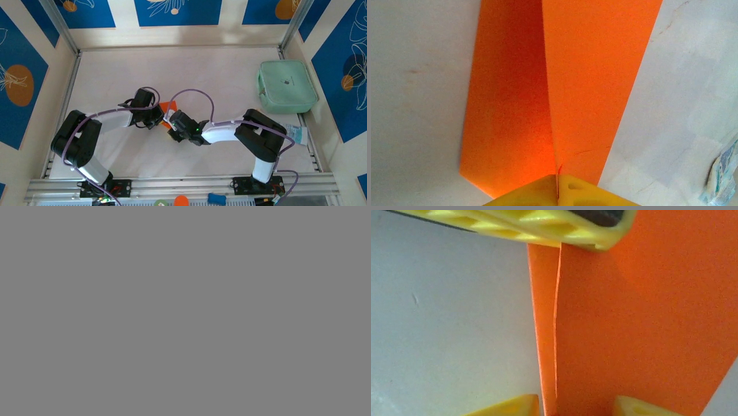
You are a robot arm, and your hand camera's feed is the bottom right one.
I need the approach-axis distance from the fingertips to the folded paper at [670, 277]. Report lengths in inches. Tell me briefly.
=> The axial distance from the jaws to the folded paper at [670, 277] is 1.4 inches.
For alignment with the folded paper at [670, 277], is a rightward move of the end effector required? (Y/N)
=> Y
